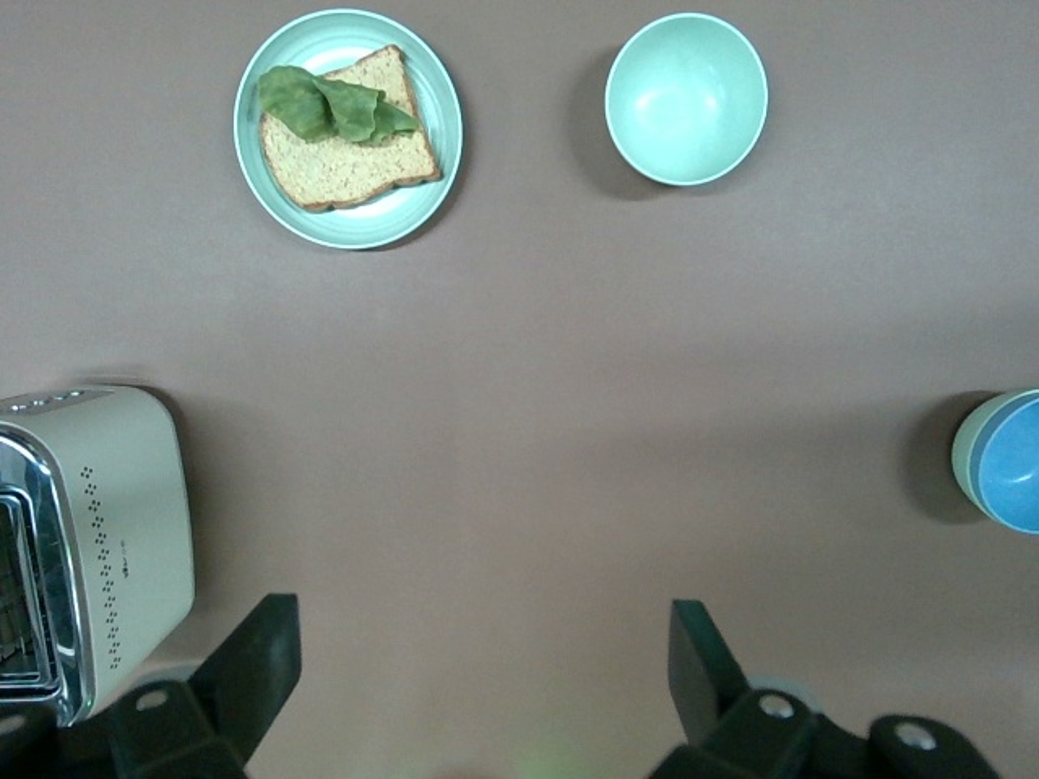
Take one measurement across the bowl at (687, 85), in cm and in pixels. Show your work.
Real size ≈ 13.3 cm
Edge pixels: (606, 99), (767, 99)
Size in the image = 767 - 606 = 161 px
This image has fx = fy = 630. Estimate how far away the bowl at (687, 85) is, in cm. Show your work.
Distance from the camera = focal length * real size / size in the image = 630 * 13.3 / 161 = 52.0 cm
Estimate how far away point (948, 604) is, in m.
0.66
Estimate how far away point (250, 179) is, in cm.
54.8
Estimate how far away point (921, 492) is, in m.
0.64
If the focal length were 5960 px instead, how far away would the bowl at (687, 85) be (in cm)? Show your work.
Distance from the camera = focal length * real size / size in the image = 5960 * 13.3 / 161 = 492.3 cm
